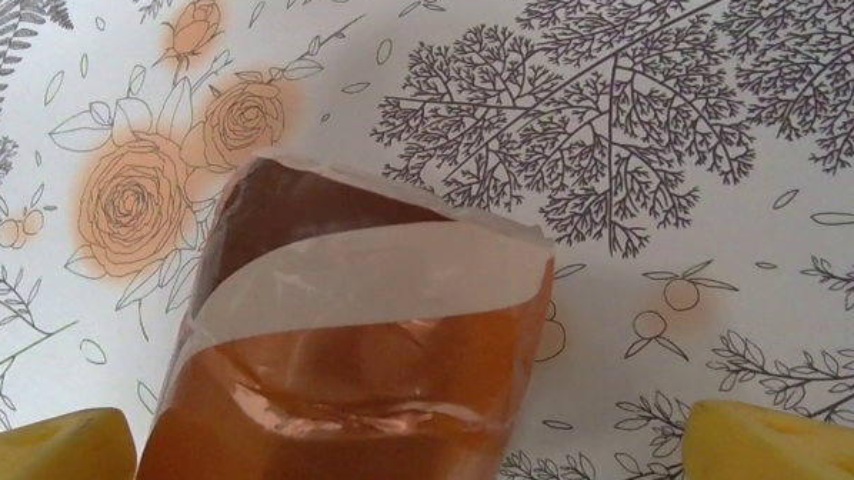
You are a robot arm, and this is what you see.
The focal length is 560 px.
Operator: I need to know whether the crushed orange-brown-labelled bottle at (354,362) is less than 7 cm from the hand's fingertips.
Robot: yes
